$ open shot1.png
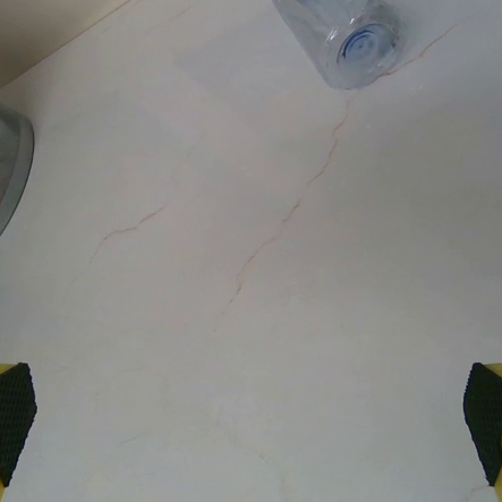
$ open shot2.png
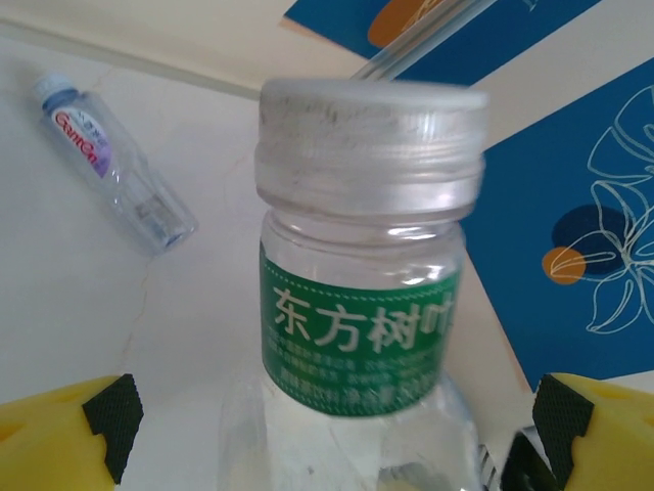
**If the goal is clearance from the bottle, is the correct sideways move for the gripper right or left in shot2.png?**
Right.

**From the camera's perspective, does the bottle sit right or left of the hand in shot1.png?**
Right.

